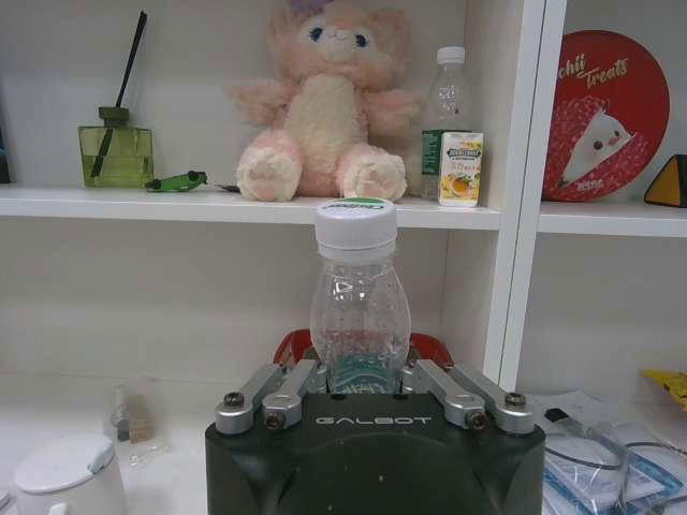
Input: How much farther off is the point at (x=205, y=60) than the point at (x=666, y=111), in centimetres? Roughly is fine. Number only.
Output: 8
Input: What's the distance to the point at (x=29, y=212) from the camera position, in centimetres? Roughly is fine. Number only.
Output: 44
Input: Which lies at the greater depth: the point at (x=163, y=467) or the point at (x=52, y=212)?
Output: point at (x=163, y=467)
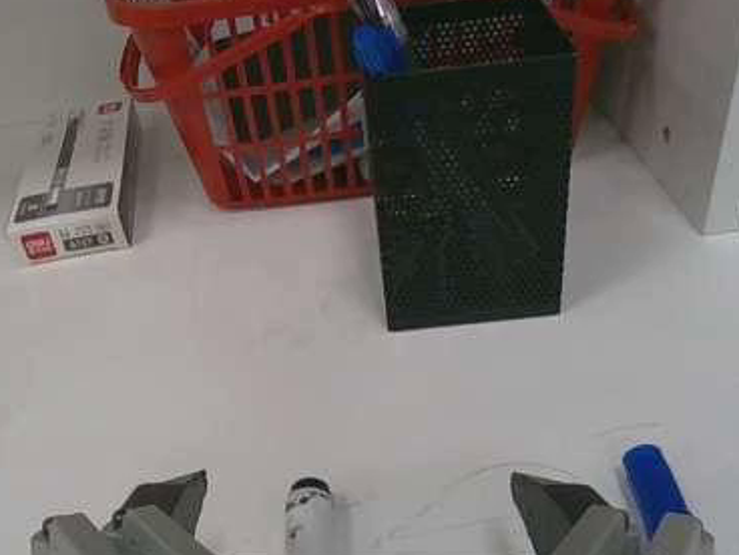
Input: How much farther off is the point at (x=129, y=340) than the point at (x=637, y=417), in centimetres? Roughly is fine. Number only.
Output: 6
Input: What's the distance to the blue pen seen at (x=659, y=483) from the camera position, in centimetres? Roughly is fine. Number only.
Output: 24
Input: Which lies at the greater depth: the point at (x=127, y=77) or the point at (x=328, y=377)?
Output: point at (x=127, y=77)
